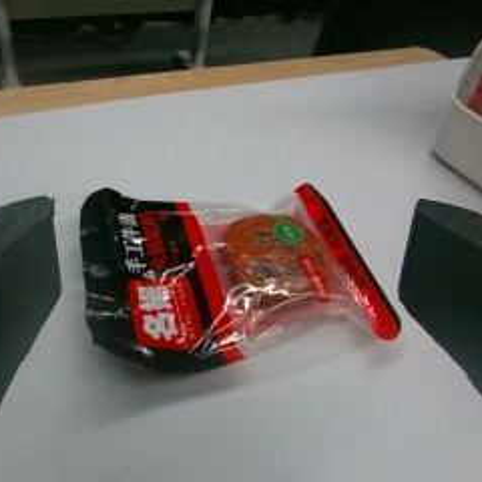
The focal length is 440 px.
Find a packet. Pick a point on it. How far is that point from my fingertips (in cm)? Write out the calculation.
Where the fingertips would meet: pixel (221, 222), depth ~ 10.8 cm
Packet: pixel (209, 276), depth ~ 22.4 cm
Ahead = object depth - fingertip depth = 22.4 - 10.8 = 11.6 cm
Right of the fingertips ~ -0.1 cm
Down from the fingertips ~ 2.2 cm
Distance = sqrt(ahead**2 + right**2 + down**2) = sqrt(11.6**2 + (-0.1)**2 + 2.2**2) = 11.8 cm
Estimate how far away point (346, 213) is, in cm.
30.1
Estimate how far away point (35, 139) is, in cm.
30.8
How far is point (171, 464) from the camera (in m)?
0.17
